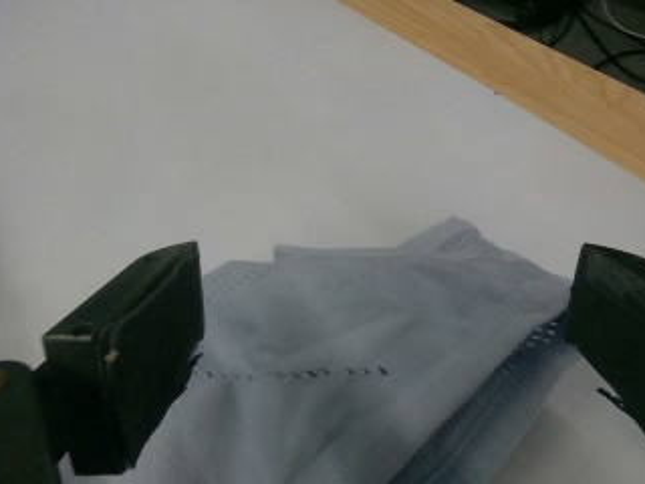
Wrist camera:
**Question:** At what distance from the camera does the spot at (x=464, y=21) appear?
A. 572mm B. 235mm C. 367mm
**Answer:** C

**Question:** Which is the far one, the spot at (x=472, y=188) or the spot at (x=327, y=126)?
A. the spot at (x=472, y=188) B. the spot at (x=327, y=126)
**Answer:** B

**Question:** What's the z-distance of the spot at (x=263, y=366) from the camera?
A. 1372mm B. 335mm C. 166mm D. 678mm
**Answer:** C

**Question:** What's the z-distance of the spot at (x=557, y=243) from the camera?
A. 212mm B. 127mm
**Answer:** A

**Question:** does the camera sit more than 100mm from the spot at (x=315, y=65)
A. No B. Yes
**Answer:** B

**Question:** Range to the spot at (x=51, y=353)?
A. 6mm B. 28mm C. 13mm D. 62mm
**Answer:** D

**Question:** What's the spatial distance between the spot at (x=315, y=65) and the spot at (x=51, y=353)?
A. 293mm B. 575mm
**Answer:** A

**Question:** Find the real distance, not the image one, between the spot at (x=327, y=126) and the spot at (x=557, y=243).
A. 150mm B. 80mm
**Answer:** A

